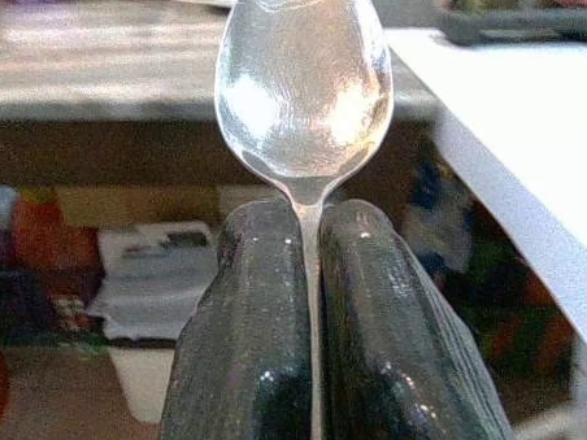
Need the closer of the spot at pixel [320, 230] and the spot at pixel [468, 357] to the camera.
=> the spot at pixel [468, 357]
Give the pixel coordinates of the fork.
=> The camera can't see the fork from here.
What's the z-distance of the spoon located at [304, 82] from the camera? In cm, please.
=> The spoon located at [304, 82] sits about 11.5 centimetres away.
